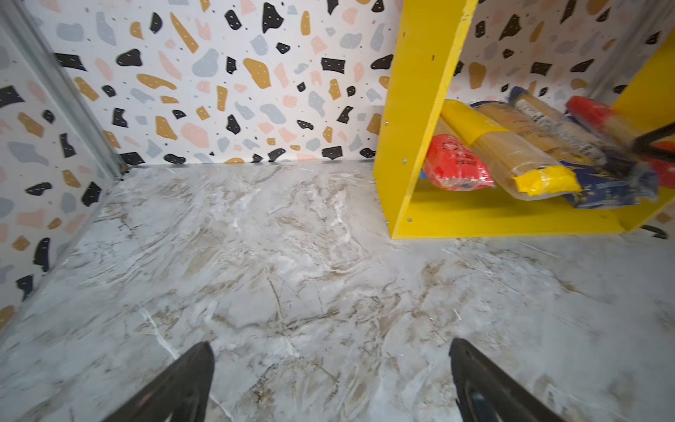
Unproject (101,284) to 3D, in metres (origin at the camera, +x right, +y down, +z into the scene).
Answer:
(-0.357, 0.087, 0.363)

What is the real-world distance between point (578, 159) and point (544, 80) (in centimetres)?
40.2

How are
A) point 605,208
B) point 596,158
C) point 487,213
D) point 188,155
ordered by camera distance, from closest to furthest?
point 605,208 → point 596,158 → point 487,213 → point 188,155

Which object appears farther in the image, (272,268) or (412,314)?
(272,268)

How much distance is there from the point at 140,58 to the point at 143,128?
0.462 feet

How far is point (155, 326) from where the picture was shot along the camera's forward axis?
32.6 cm

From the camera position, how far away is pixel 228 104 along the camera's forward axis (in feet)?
1.735

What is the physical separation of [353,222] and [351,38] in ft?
1.143

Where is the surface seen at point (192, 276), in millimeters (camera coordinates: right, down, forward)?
(-227, 79, 380)

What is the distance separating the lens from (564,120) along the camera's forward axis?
41.1 centimetres

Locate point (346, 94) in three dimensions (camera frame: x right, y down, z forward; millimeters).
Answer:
(31, -280, 550)

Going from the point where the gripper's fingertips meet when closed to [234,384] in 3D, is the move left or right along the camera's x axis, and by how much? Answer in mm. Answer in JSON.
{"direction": "left", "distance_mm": 118}

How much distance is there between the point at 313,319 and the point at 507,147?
36.0cm

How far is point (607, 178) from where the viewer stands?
0.979ft

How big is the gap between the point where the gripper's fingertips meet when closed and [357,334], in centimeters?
25.6

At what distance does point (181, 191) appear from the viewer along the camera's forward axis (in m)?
0.511

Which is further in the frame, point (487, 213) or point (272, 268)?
point (487, 213)

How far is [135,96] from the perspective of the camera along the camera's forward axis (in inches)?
19.30

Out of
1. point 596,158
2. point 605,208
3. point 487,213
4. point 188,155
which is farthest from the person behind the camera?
point 188,155

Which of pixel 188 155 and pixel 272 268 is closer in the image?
pixel 272 268

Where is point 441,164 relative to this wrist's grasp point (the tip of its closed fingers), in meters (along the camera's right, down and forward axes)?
(0.138, -0.121, 0.206)

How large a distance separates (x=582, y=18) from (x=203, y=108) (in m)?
0.838

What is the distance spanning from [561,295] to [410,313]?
26.3cm

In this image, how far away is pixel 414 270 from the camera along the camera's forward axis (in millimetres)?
405

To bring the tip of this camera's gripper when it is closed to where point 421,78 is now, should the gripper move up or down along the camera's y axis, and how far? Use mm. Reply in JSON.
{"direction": "up", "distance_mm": 230}

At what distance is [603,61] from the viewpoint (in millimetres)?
572

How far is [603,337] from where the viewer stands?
13.63 inches
